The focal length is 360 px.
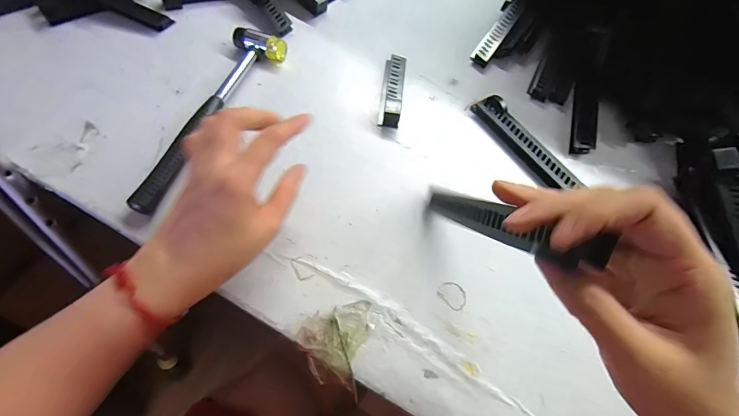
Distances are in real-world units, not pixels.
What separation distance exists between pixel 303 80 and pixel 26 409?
0.364 meters

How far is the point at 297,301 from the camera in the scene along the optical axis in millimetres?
301

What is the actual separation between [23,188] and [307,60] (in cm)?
31.6

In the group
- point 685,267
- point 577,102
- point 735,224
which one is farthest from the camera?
point 577,102

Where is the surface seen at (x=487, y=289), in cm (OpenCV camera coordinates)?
(10.3, 7.1, 31.5)

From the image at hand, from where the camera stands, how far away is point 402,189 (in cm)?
35.5

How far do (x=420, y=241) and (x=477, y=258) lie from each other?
0.175ft

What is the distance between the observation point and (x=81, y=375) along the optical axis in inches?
9.89

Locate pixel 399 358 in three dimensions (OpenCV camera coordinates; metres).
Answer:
(0.024, 0.120, 0.287)

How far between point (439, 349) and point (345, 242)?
0.389ft

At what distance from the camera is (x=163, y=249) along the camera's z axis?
0.836ft

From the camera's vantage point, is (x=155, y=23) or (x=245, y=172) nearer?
(x=245, y=172)

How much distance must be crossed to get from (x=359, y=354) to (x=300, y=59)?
332 mm

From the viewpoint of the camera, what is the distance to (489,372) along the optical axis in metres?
0.285

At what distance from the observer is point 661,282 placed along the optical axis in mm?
157

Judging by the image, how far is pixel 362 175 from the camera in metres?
0.357

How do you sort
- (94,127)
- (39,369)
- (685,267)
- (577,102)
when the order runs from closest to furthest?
1. (685,267)
2. (39,369)
3. (94,127)
4. (577,102)

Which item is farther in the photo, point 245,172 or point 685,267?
point 245,172

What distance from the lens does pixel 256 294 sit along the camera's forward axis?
303mm

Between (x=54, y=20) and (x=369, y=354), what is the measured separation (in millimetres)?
523

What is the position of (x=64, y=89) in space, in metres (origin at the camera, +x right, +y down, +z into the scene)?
(-0.321, -0.125, 0.379)

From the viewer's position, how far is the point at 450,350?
291mm

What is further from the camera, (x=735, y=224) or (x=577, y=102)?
(x=577, y=102)
